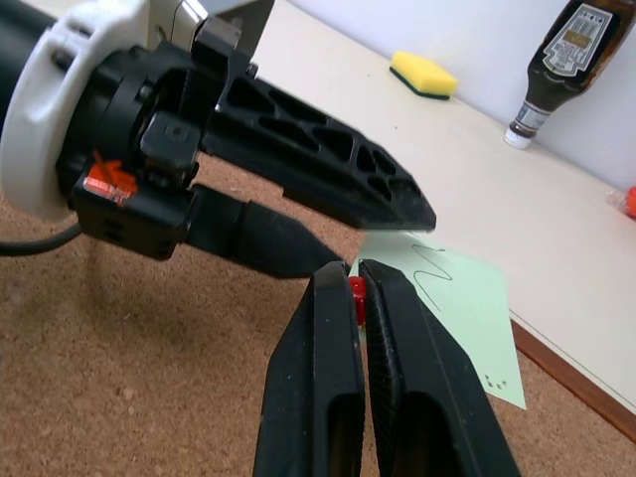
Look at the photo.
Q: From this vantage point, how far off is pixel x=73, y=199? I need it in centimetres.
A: 10.1 centimetres
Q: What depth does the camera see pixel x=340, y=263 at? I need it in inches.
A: 3.5 inches
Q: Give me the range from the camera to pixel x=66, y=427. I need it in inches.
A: 5.3 inches
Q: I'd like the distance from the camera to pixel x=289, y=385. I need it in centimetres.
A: 6.1 centimetres
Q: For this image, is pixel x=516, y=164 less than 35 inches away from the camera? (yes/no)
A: yes
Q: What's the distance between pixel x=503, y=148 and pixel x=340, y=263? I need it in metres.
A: 0.514 metres
